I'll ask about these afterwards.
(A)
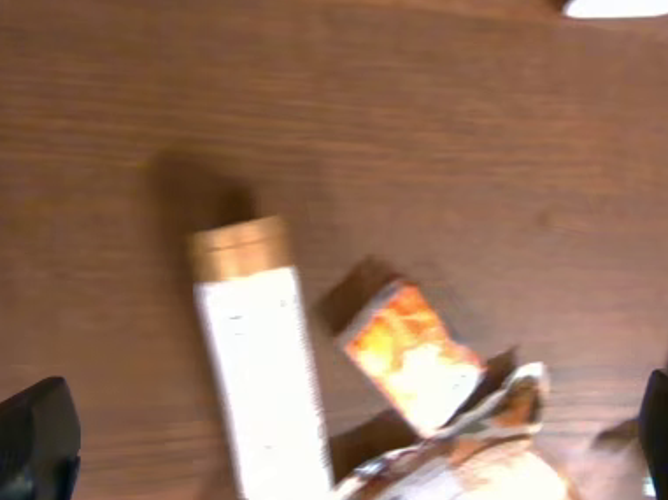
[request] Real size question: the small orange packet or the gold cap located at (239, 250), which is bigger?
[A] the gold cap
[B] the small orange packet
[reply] B
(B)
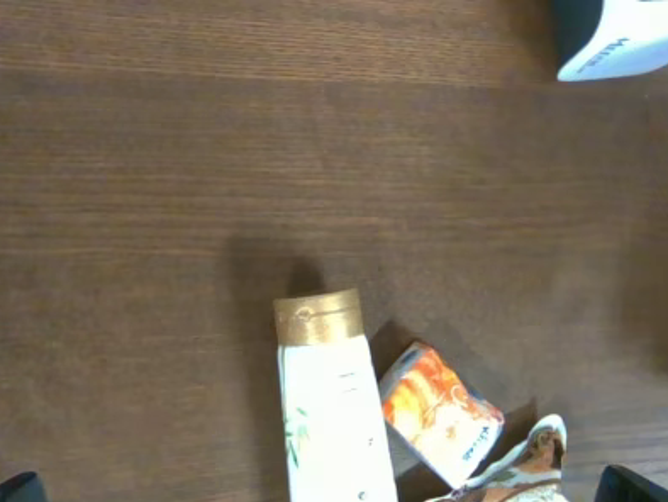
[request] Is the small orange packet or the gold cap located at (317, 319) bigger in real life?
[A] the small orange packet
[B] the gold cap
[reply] A
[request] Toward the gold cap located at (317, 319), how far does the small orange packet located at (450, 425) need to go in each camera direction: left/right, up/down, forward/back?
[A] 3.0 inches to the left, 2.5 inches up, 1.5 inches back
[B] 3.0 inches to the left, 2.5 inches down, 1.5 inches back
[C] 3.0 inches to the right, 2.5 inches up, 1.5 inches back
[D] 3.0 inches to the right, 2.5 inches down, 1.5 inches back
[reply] A
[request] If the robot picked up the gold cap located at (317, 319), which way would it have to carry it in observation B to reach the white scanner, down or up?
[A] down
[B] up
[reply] B
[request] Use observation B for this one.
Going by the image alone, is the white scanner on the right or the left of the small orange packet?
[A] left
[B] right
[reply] B
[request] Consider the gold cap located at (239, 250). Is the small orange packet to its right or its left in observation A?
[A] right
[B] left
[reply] A
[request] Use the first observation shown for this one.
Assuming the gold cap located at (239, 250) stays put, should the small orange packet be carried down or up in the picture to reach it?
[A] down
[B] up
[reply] B
